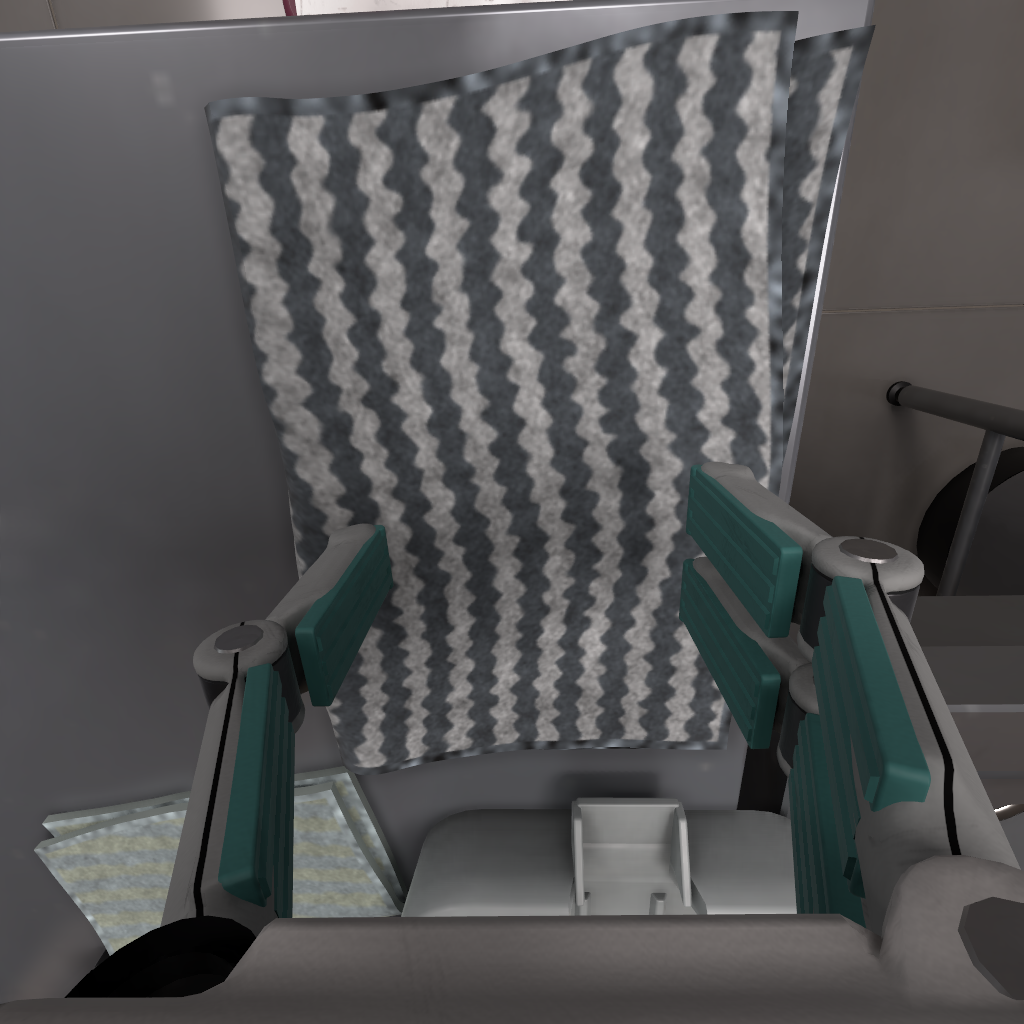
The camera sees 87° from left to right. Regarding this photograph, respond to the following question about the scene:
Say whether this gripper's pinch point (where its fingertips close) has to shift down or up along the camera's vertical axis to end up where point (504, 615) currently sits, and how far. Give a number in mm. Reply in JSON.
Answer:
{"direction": "down", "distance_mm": 21}

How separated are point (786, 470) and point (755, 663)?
97 mm

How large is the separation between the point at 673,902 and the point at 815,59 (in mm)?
294

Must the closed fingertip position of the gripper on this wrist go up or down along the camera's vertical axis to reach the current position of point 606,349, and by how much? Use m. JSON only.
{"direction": "up", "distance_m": 0.062}

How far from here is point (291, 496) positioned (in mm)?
173

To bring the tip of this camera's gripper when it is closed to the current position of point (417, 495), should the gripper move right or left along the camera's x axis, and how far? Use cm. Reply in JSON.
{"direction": "left", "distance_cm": 3.6}

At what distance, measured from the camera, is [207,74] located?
0.466 ft

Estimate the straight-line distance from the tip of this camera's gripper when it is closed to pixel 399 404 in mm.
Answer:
69

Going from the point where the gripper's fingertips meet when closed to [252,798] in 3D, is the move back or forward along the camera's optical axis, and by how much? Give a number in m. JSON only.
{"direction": "back", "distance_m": 0.066}

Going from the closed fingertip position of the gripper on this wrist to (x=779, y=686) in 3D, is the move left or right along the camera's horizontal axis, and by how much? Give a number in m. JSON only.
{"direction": "right", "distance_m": 0.044}

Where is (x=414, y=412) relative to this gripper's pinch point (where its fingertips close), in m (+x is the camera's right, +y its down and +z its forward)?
(-0.035, -0.045, 0.032)

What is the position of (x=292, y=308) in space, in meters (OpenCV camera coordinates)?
(-0.062, -0.057, 0.150)

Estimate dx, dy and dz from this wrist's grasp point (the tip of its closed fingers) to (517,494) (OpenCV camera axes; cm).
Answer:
(-0.4, -2.1, 4.1)

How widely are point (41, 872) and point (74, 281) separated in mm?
286

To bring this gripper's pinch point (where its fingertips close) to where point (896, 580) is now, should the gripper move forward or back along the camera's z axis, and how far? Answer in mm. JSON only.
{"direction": "back", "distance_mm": 52}

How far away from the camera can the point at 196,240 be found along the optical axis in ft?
0.52

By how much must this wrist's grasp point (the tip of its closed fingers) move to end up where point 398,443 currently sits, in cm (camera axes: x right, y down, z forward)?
(-4.1, -3.6, 3.6)

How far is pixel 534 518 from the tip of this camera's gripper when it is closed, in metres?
0.05

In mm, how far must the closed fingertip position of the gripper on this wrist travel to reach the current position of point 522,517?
46

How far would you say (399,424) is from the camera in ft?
0.53
